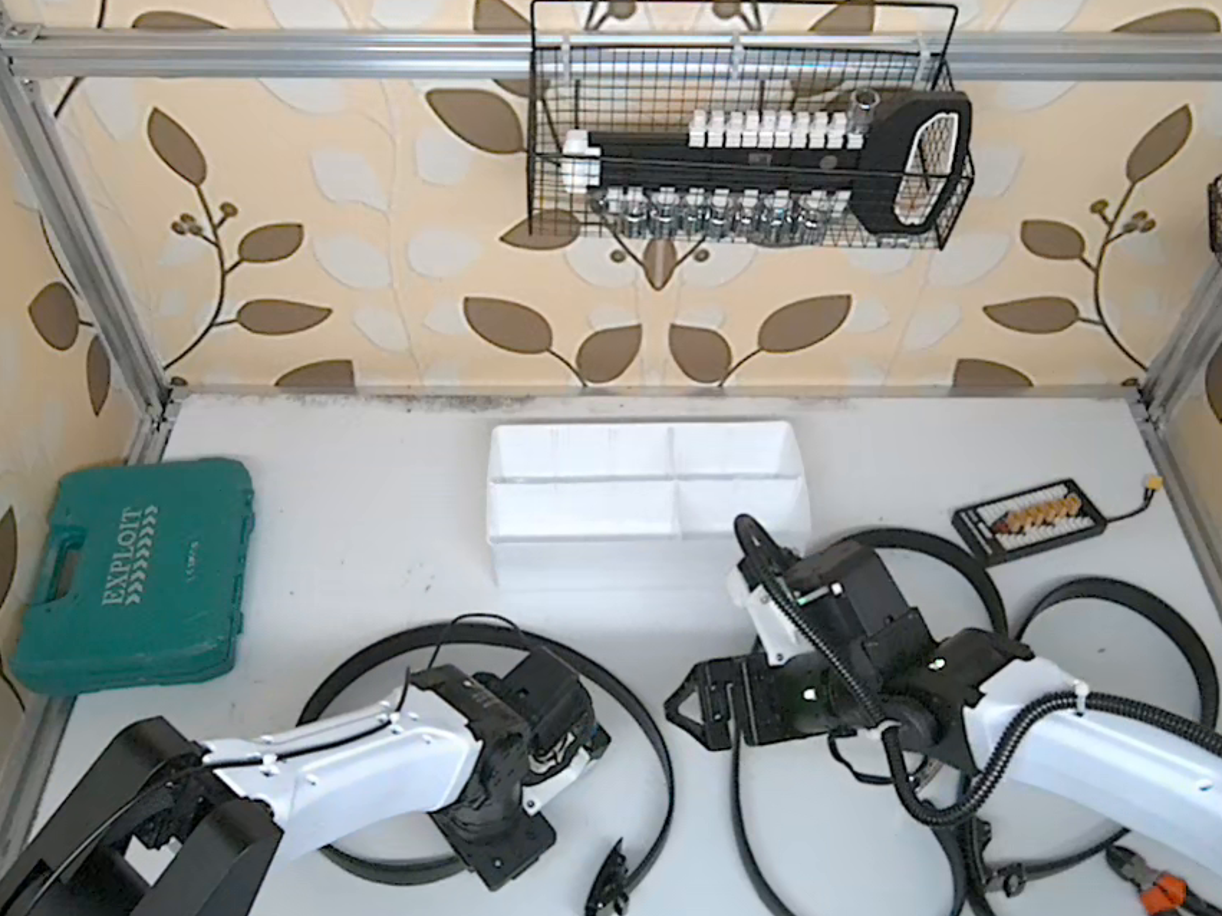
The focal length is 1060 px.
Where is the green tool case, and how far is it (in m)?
(145, 569), 1.009 m
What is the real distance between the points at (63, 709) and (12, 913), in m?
0.58
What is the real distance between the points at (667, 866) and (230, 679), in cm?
44.5
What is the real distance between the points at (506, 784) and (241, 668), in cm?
42.5
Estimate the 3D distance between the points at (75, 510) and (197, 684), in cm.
23.2
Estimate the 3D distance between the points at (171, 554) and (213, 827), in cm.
61.6
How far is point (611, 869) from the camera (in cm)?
85.3
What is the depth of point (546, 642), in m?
0.99
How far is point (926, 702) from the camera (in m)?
0.63
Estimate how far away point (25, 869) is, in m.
0.47
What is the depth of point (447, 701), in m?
0.64
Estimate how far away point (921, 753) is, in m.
0.64
